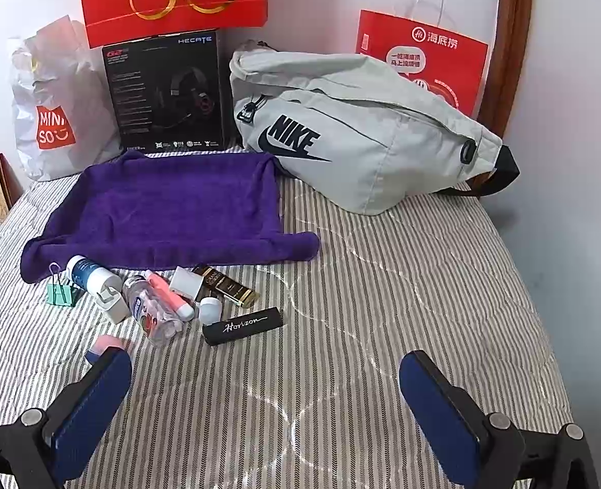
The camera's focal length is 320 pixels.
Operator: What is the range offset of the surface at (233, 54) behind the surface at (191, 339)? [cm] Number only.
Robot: 17.9
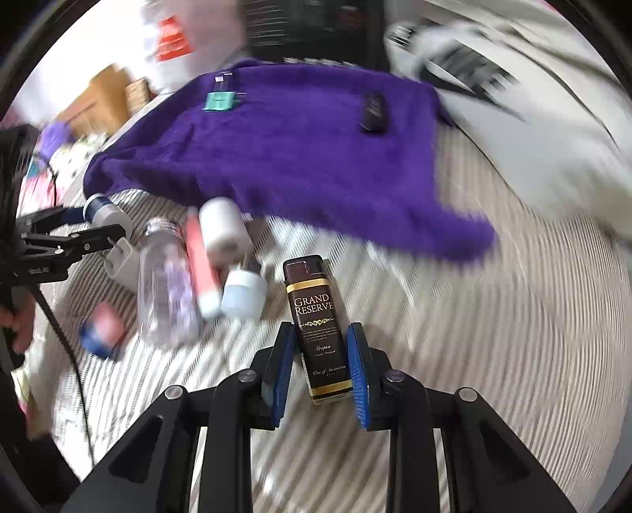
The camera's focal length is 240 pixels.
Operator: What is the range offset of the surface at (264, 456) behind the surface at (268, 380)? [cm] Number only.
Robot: 2.6
